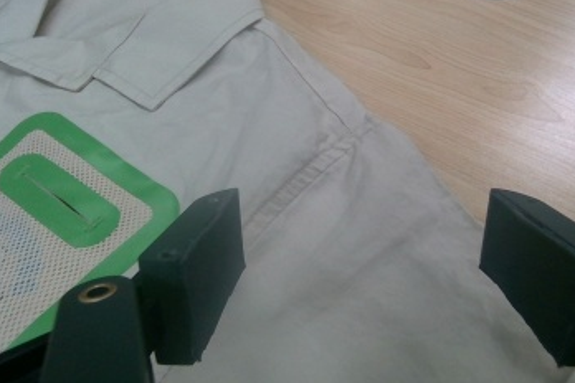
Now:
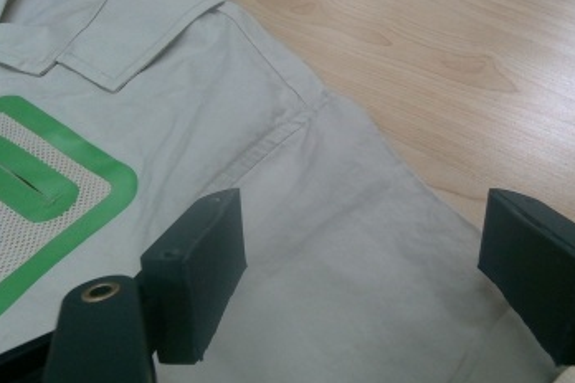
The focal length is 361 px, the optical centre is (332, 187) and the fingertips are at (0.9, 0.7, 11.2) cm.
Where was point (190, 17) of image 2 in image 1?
[229, 34]
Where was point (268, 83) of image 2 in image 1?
[311, 106]
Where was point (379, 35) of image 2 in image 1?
[418, 58]
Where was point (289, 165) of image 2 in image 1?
[335, 195]
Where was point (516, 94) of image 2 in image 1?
[561, 124]
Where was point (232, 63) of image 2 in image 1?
[273, 84]
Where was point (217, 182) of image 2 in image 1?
[263, 211]
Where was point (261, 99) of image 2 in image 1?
[305, 124]
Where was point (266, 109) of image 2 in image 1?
[310, 135]
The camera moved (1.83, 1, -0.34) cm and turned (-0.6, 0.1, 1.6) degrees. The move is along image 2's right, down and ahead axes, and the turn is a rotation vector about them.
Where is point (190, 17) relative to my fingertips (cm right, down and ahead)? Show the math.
Same point in image 1: (229, 34)
Lens distortion: small
With the camera's turn undone = (229, 34) rotated by (0.6, -0.1, -1.6) degrees = (224, 32)
Shift in x = 224 - 190 = 34 px
Pixels from centre = 224 - 332 = -108 px
Depth = (focal length * move right - pixels from centre * move ahead) / shift = (361 * 1.83 - (-108) * (-0.34)) / 34 = (660.63 - 36.72) / 34 = 623.91 / 34 = 18.4 cm
Right of the camera = (x - centre x) * depth / focal length = (190 - 332) * 18.4 / 361 = -7.2 cm
Down from the camera = (y - centre y) * depth / focal length = (17 - 187) * 18.4 / 361 = -8.7 cm
Offset = (right, down, depth) - fingertips = (-7.2, -8.7, 18.4) - (0.9, 0.7, 11.2) = (-8.1, -9.4, 7.2) cm
Is that point where the fingertips would close? no
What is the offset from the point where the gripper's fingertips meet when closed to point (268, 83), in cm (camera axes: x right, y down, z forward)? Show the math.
Same point in image 1: (311, 106)
Lens distortion: small
With the camera's turn undone = (311, 106) rotated by (0.6, -0.1, -1.6) degrees = (308, 103)
Shift in x = 308 - 268 = 40 px
Pixels from centre = 308 - 332 = -24 px
Depth = (focal length * move right - pixels from centre * move ahead) / shift = (361 * 1.83 - (-24) * (-0.34)) / 40 = (660.63 - 8.16) / 40 = 652.47 / 40 = 16.3 cm
Right of the camera = (x - centre x) * depth / focal length = (268 - 332) * 16.3 / 361 = -2.9 cm
Down from the camera = (y - centre y) * depth / focal length = (83 - 187) * 16.3 / 361 = -4.7 cm
Offset = (right, down, depth) - fingertips = (-2.9, -4.7, 16.3) - (0.9, 0.7, 11.2) = (-3.8, -5.4, 5.1) cm
Is that point where the fingertips would close? no
